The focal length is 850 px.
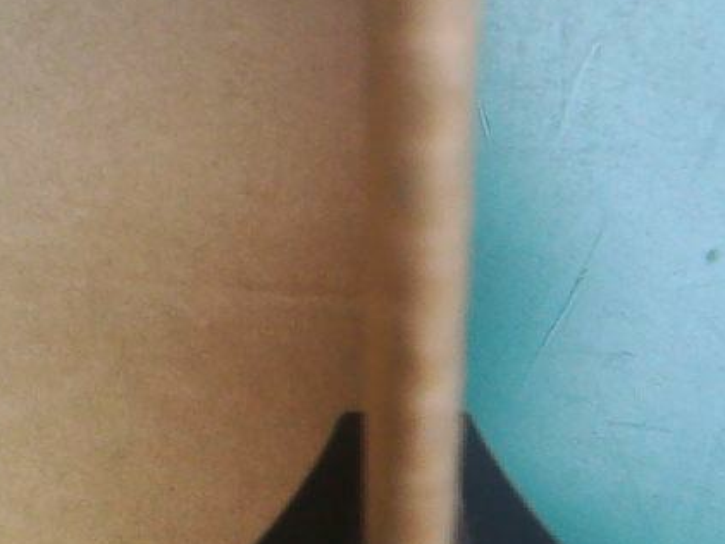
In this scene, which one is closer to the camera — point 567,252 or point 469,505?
point 469,505

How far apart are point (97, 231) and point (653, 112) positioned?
0.511 feet

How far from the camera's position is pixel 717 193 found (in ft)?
0.78

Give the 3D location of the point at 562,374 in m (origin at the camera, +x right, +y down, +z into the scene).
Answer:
(0.059, 0.030, 0.252)

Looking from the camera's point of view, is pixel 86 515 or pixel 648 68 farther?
pixel 648 68

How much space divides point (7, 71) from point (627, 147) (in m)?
0.16

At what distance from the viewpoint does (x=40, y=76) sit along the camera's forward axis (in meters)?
0.15

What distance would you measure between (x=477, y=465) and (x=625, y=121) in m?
0.16

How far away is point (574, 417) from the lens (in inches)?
9.97

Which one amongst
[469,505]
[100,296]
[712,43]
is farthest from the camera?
[712,43]

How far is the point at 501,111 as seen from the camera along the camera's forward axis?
0.24 m

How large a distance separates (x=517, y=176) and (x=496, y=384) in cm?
6.3

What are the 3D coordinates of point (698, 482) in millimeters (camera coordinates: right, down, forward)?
(100, 63, 252)

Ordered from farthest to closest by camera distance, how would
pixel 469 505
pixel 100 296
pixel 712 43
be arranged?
pixel 712 43, pixel 100 296, pixel 469 505

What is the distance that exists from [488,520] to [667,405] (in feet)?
0.58

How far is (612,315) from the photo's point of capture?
247 millimetres

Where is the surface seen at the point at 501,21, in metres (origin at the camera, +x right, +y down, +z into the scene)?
(0.039, -0.070, 0.235)

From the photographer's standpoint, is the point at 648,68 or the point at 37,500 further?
the point at 648,68

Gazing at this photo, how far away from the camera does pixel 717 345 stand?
246 millimetres

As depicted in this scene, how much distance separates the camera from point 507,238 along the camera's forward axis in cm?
24.7

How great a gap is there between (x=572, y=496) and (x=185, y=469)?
0.13 meters

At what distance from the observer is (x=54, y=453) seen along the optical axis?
6.81 inches

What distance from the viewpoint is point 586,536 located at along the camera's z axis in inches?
10.18
